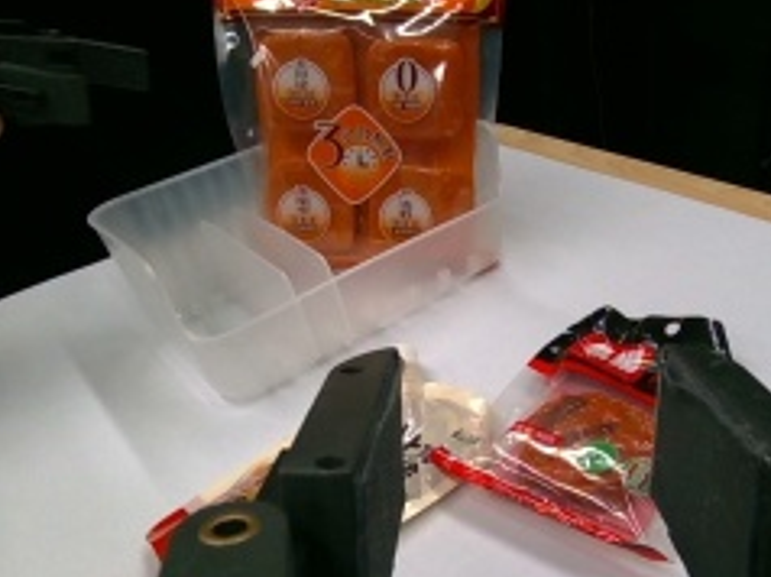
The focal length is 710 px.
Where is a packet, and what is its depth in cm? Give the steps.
Pixel: (361, 56)
Edges: (228, 116), (494, 116)
Size in pixels = 494 − 228 = 266 px
Real size ≈ 17.6 cm
Depth = focal length × real size / size in pixels = 710 × 17.6 / 266 = 47.0 cm
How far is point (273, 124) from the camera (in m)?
0.457
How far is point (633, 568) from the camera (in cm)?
27.8
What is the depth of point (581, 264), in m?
0.478
